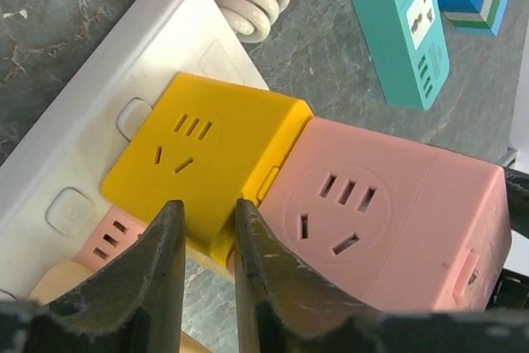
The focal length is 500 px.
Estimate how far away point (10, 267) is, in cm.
17.1
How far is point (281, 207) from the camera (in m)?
0.148
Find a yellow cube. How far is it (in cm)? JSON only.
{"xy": [207, 152], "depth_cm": 16.3}
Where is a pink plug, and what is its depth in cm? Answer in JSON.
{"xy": [385, 207], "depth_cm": 13.3}
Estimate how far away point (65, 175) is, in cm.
17.5
